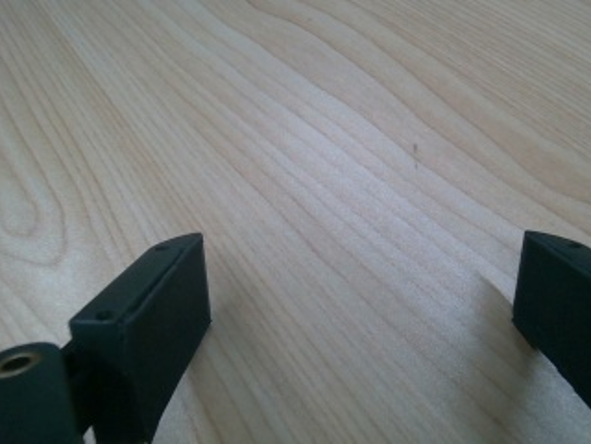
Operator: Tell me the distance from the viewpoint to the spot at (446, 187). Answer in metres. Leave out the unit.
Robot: 0.119
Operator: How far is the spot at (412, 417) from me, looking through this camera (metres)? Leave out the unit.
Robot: 0.089
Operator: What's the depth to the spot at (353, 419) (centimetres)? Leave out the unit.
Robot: 9.0
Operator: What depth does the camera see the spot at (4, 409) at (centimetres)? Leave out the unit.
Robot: 5.0
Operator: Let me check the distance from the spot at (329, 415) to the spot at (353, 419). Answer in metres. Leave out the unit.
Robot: 0.006
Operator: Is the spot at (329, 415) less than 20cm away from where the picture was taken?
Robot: yes
